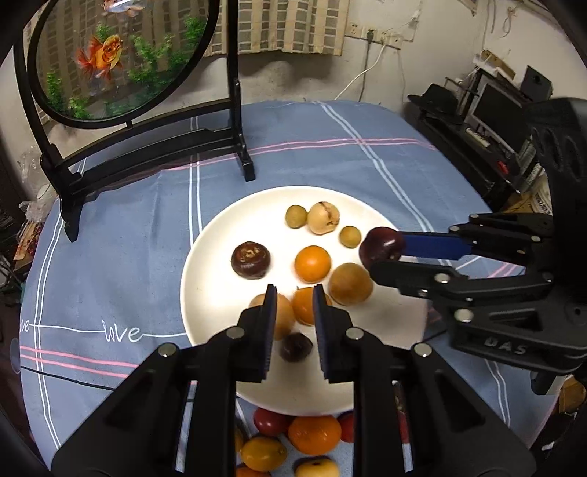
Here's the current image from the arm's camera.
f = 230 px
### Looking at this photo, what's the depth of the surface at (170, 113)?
It's about 266 millimetres away.

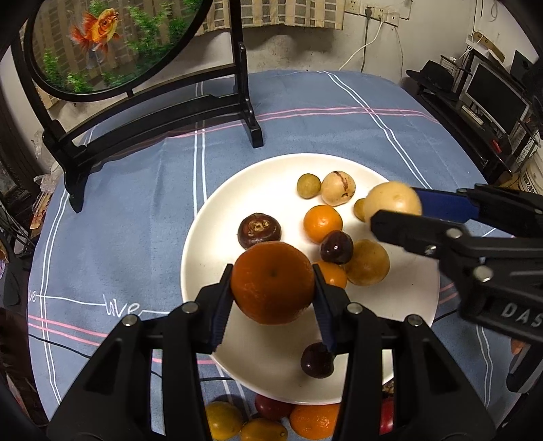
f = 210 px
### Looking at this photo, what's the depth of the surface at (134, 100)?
It's about 222 millimetres away.

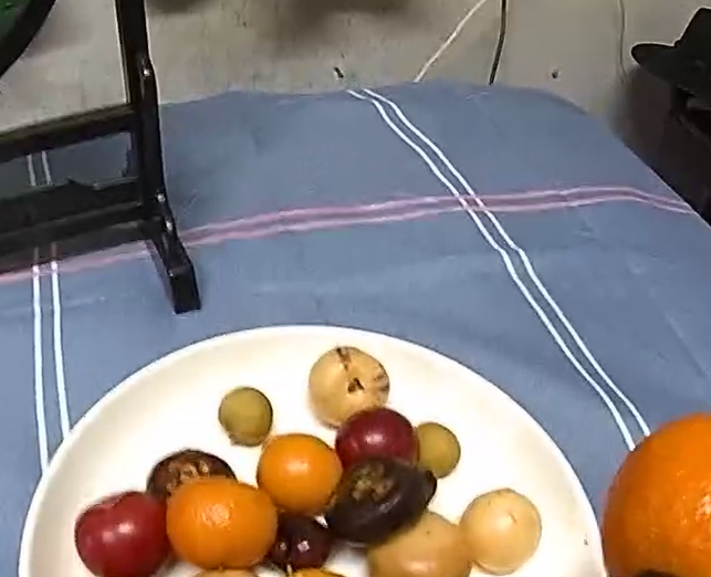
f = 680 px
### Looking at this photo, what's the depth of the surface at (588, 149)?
It's about 604 millimetres away.

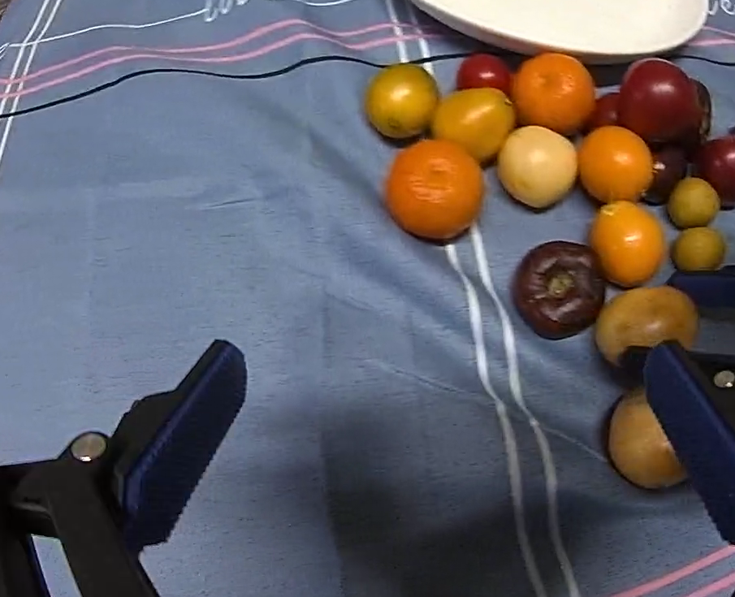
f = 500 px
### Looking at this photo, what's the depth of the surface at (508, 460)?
It's about 184 millimetres away.

